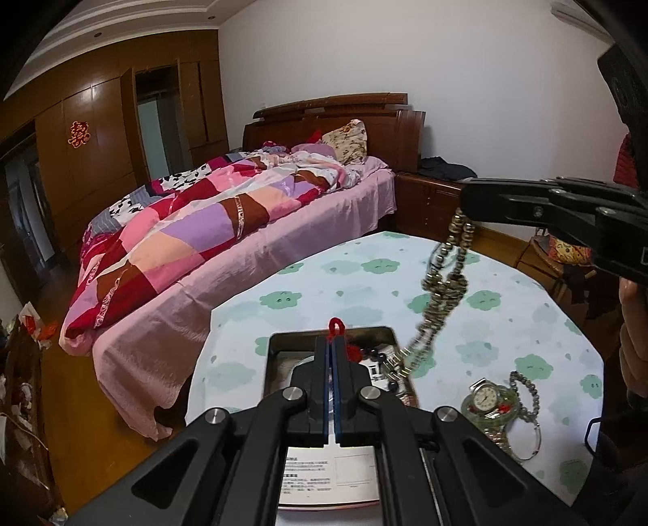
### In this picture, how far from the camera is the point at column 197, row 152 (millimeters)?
2610 millimeters

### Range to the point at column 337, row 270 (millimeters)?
444 millimeters

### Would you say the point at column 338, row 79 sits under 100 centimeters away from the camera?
No

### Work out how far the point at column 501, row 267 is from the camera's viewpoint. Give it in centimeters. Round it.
41 centimeters

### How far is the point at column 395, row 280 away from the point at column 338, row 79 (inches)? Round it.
85 inches

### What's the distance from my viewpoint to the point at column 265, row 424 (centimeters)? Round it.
6 centimeters

